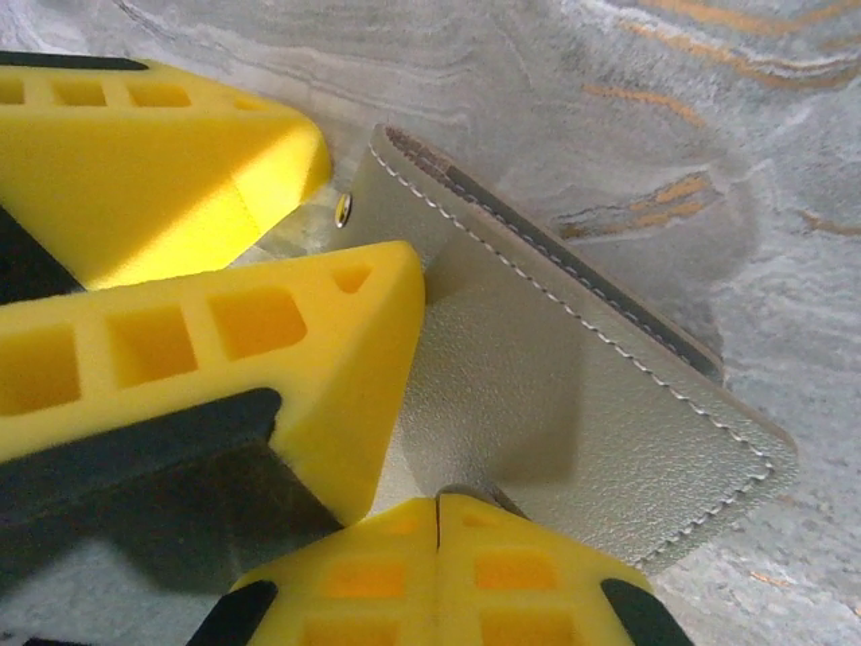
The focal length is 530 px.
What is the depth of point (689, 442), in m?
0.071
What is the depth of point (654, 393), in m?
0.071
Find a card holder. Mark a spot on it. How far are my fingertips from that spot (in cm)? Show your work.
Where the fingertips would meet: at (438, 522), depth ≈ 9.3 cm
Card holder: at (557, 396), depth ≈ 7.9 cm
Forward = object depth - fingertip depth = 7.9 - 9.3 = -1.4 cm
Right of the fingertips ≈ 1.8 cm
Down from the fingertips ≈ -2.4 cm
Distance = √(forward² + right² + down²) = √((-1.4)² + 1.8² + (-2.4)²) = 3.3 cm
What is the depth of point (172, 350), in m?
0.064
